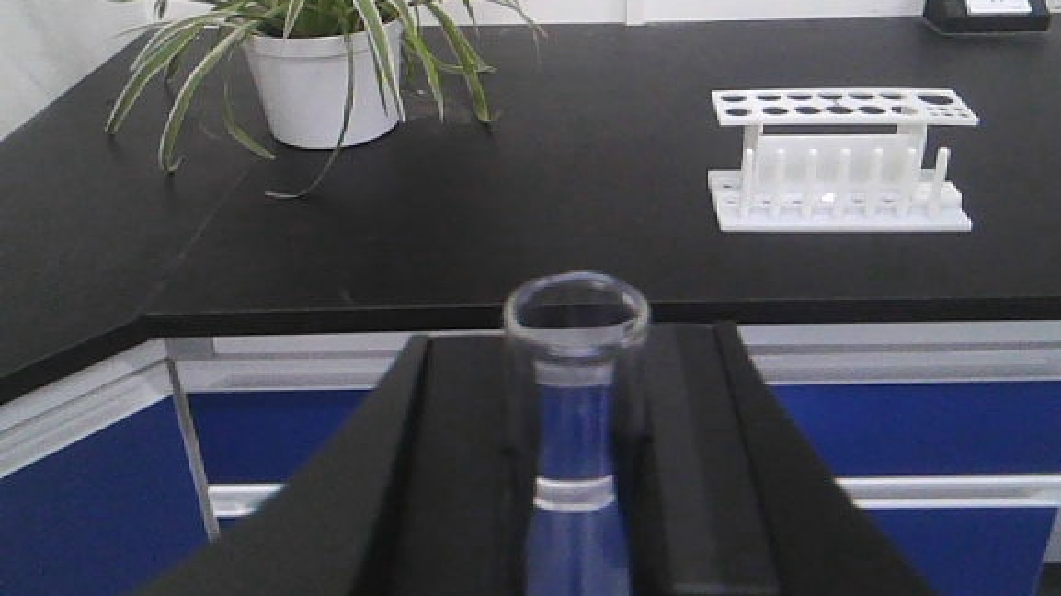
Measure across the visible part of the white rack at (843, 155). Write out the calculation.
True span ≈ 12.8 cm
Edge pixels: (843, 89), (843, 230)
Span in pixels = 230 - 89 = 141 px
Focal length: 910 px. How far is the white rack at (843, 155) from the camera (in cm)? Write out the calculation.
Distance from the camera = focal length * true span / span in pixels = 910 * 12.8 / 141 = 82.6 cm
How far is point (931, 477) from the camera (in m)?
0.814
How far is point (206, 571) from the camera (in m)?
0.069
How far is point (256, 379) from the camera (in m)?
0.766
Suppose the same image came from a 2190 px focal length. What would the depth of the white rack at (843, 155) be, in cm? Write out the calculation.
Distance from the camera = focal length * true span / span in pixels = 2190 * 12.8 / 141 = 198.8 cm
